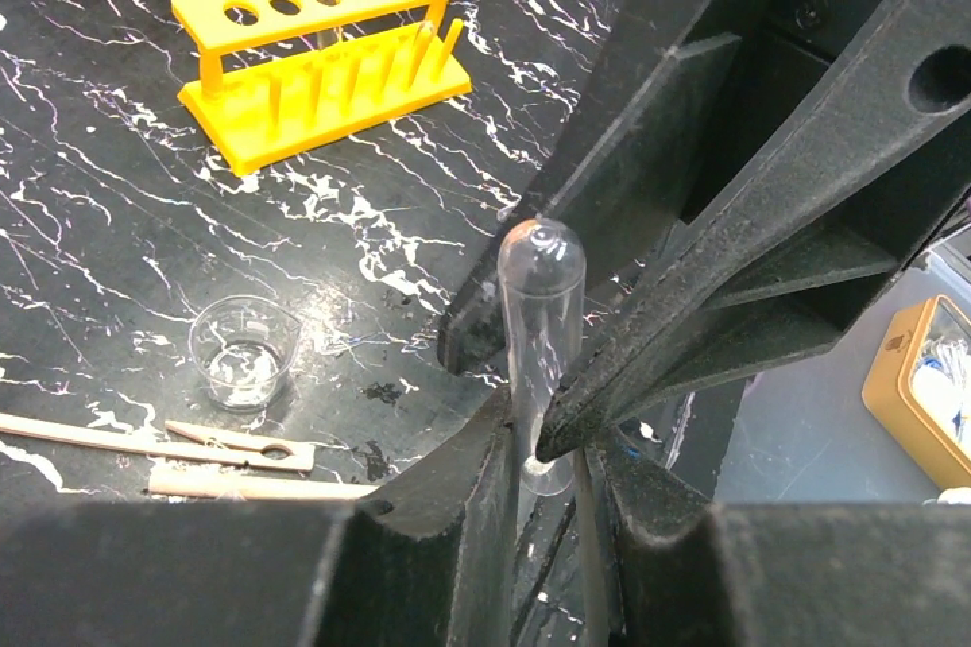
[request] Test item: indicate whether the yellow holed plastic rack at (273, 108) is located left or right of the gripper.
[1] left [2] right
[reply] [1] left
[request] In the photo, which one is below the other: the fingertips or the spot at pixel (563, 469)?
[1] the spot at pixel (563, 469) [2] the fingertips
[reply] [1] the spot at pixel (563, 469)
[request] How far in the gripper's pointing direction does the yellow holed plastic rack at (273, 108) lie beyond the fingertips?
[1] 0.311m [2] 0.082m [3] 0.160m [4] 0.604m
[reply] [1] 0.311m
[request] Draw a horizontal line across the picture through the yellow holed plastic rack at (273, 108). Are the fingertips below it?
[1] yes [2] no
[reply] [1] yes
